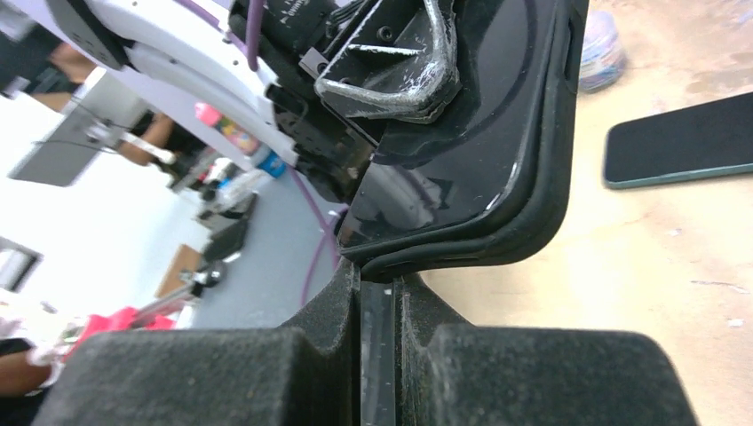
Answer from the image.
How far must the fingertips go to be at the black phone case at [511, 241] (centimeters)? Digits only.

7.8

